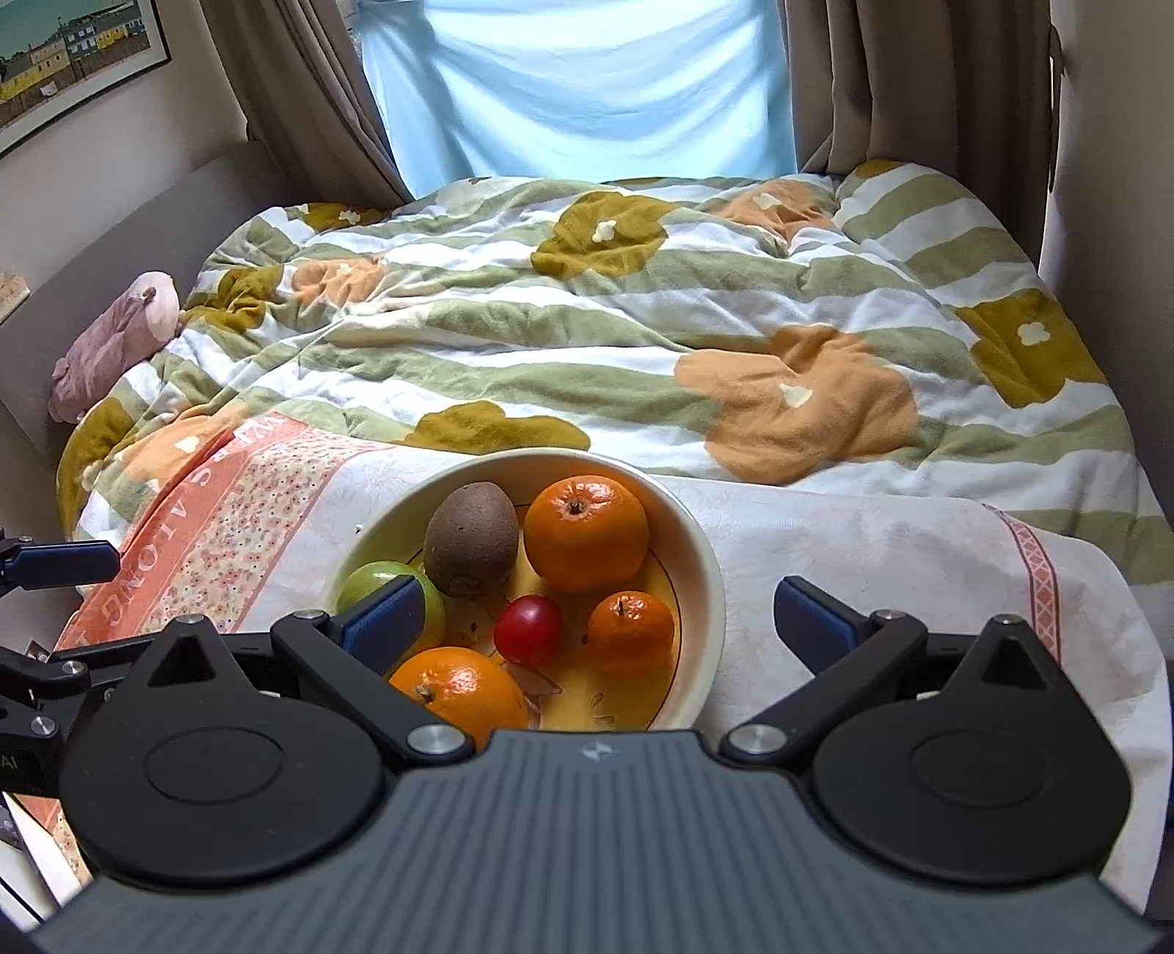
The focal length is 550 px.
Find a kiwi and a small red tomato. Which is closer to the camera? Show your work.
Kiwi: pixel (472, 538), depth ~ 25.9 cm
Small red tomato: pixel (530, 631), depth ~ 23.0 cm
Comparison: 23.0 < 25.9
Closer to the camera: small red tomato
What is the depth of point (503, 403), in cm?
69.4
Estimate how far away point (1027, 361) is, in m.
0.530
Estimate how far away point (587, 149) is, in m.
1.315
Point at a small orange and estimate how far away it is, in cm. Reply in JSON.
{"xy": [632, 631], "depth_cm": 21.6}
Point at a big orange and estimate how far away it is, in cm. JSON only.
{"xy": [458, 694], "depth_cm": 18.8}
